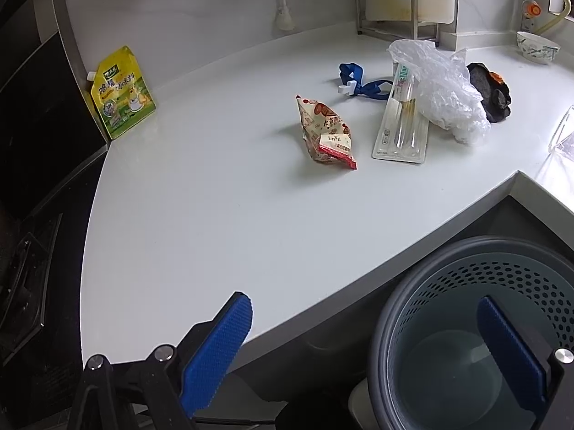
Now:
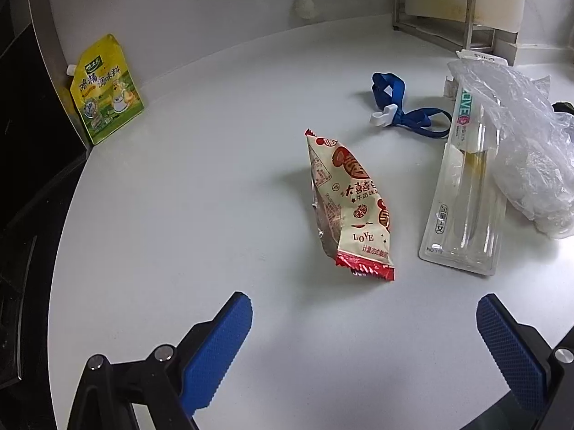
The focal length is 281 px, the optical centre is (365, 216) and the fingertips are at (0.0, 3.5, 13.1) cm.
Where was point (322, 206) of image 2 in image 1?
[309, 137]
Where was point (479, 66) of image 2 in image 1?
[401, 43]
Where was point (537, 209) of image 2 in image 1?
[445, 119]
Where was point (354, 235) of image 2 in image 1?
[328, 137]
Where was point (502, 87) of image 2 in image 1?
[414, 53]
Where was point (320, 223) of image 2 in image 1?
[308, 146]
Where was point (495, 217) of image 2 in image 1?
[419, 131]
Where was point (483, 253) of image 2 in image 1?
[413, 150]
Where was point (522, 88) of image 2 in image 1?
[425, 51]
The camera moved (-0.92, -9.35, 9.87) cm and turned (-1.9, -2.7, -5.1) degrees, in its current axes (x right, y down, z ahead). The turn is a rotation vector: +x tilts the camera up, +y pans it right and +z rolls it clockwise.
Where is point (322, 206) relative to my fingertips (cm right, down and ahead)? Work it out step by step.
Same point in image 1: (309, 137)
Lens distortion: small
Without the rotation = (309, 137) rotated by (1.9, 2.7, 5.1) degrees = (330, 123)
Disparity in y = 123 - 206 = -83 px
Pixels from centre = 123 - 216 = -93 px
Depth = (focal length * move down - pixels from centre * move ahead) / disparity = (281 * (-9.35) - (-93) * 9.87) / (-83) = (-2627.35 - (-917.91)) / (-83) = -1709.44 / (-83) = 20.6 cm
Right of the camera = (x - centre x) * depth / focal length = (322 - 365) * 20.6 / 281 = -3.2 cm
Down from the camera = (y - centre y) * depth / focal length = (206 - 216) * 20.6 / 281 = -0.7 cm
From the fingertips = (right, down, depth) - fingertips = (-3.2, -0.7, 20.6) - (0.0, 3.5, 13.1) = (-3.2, -4.2, 7.5) cm
Between the fingers? no
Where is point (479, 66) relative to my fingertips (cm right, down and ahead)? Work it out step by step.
Same point in image 1: (401, 43)
Lens distortion: too large to triangulate
Depth ≈ 15.5 cm
Right of the camera ≈ 7.5 cm
Down from the camera ≈ -9.9 cm
From the fingertips = (right, down, depth) - fingertips = (7.5, -9.9, 15.5) - (0.0, 3.5, 13.1) = (7.5, -13.4, 2.4) cm
Between the fingers? no
